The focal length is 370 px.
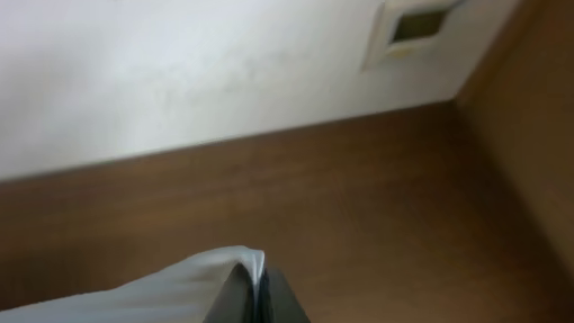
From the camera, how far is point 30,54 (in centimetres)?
43.6

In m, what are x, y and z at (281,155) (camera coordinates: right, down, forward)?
(-0.011, -0.011, 0.685)

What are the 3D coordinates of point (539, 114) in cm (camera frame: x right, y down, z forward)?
(39.3, -7.5, 59.9)

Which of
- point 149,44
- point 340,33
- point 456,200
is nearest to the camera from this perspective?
point 149,44

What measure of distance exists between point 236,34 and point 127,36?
5.70 inches

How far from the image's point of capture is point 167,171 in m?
0.65

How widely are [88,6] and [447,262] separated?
24.53 inches

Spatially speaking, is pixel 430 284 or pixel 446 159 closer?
pixel 430 284

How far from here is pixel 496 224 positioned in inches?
25.10

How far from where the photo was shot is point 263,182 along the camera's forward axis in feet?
2.14

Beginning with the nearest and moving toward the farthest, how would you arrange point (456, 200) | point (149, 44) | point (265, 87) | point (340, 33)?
1. point (149, 44)
2. point (340, 33)
3. point (265, 87)
4. point (456, 200)

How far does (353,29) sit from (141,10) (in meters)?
0.30

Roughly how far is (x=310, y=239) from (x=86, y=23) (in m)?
0.45

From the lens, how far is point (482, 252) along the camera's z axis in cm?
61.1

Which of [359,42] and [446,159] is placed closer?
[359,42]

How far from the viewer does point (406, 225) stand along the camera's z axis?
0.63 meters

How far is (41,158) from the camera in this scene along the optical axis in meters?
0.60

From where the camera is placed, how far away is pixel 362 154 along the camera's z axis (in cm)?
69.6

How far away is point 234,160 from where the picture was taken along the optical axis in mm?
673

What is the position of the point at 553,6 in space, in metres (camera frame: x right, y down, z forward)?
(0.375, -0.221, 0.540)

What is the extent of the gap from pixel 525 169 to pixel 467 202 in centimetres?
10.6

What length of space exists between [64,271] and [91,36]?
1.191ft

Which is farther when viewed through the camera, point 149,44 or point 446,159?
point 446,159
